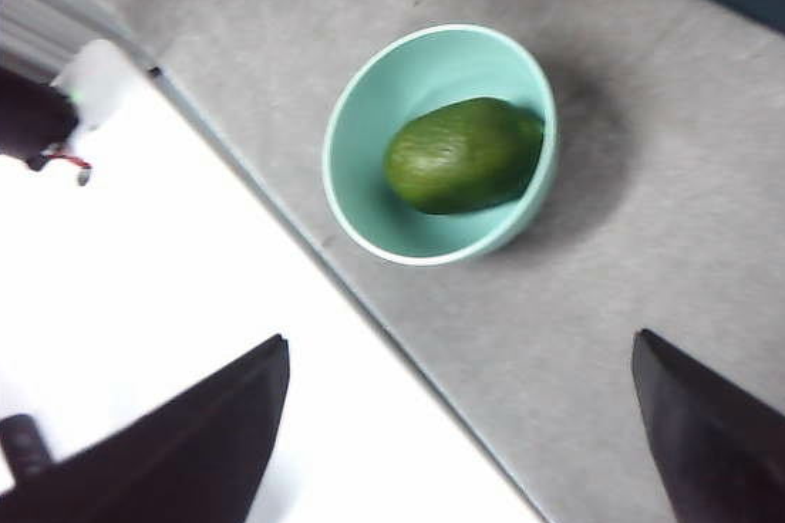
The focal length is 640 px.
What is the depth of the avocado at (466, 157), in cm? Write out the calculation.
True size ≈ 5.4 cm
Endpoints: (453, 104), (479, 209)
Apparent size = √((479 - 453)² + (209 - 104)²) = 108 px
Distance from the camera = focal length × true size / apparent size = 640 × 5.4 / 108 = 32.0 cm
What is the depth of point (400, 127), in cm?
35.5
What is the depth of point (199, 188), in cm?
42.9
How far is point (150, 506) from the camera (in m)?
0.077
